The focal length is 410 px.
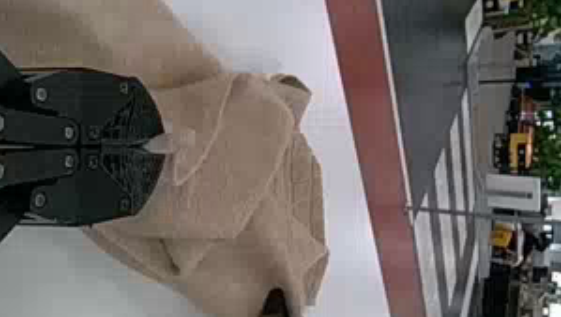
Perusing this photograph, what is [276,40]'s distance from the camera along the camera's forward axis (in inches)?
18.40

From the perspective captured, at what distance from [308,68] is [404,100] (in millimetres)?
3255

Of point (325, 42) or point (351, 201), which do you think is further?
point (351, 201)

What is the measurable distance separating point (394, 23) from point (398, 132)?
917 mm

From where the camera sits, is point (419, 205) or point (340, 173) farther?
point (419, 205)

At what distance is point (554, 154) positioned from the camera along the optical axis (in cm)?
927.0

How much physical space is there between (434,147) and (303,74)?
4.35 m

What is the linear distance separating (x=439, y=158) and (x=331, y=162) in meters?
4.54

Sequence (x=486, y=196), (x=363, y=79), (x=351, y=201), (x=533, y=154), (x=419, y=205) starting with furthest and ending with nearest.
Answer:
(x=533, y=154) > (x=486, y=196) > (x=419, y=205) > (x=363, y=79) > (x=351, y=201)

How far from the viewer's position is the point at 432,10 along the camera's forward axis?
4.32 metres

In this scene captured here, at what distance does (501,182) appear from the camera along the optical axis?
7059 millimetres

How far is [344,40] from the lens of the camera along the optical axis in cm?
250.3

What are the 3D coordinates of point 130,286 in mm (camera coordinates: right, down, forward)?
(-123, 105, 342)

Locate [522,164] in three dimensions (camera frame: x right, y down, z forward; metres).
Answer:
(5.204, 0.124, 8.440)

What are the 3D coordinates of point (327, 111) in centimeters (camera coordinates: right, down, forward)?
(6.8, -6.7, 57.5)

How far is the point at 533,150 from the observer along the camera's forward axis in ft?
30.84

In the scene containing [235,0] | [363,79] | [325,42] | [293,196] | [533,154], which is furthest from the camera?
[533,154]

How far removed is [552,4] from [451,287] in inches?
229.59

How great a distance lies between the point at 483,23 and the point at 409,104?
5.14 meters

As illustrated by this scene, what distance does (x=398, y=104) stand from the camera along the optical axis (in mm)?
3444

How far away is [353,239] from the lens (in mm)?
676

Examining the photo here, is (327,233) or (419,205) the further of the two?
(419,205)

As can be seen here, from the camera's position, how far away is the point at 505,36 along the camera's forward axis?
27.881ft
